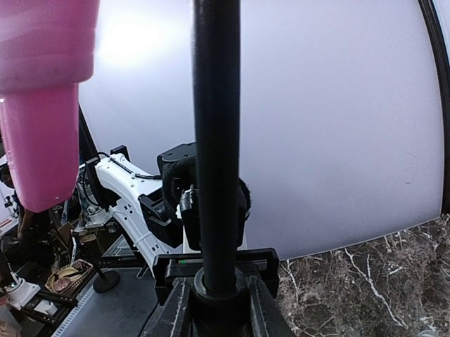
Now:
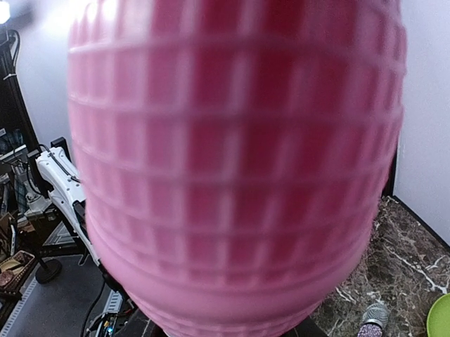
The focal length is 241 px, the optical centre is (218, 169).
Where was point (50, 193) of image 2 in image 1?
[112, 208]
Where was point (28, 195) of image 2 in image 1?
[89, 208]
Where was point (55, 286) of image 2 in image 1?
[112, 296]
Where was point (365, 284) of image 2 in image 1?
[419, 309]
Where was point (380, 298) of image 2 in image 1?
[432, 324]
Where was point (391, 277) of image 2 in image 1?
[445, 302]
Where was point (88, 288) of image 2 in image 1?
[144, 300]
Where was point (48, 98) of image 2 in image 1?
[109, 120]
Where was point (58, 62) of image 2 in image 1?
[117, 85]
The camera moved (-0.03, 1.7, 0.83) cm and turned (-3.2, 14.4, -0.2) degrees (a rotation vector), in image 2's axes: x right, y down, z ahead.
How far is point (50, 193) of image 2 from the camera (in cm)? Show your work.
In image 1: (112, 208)
Lens distortion: too large to triangulate
Depth by eye ≈ 43.4 cm
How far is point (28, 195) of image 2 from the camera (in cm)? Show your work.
In image 1: (89, 208)
Lens distortion: too large to triangulate
Depth by eye ≈ 99.9 cm
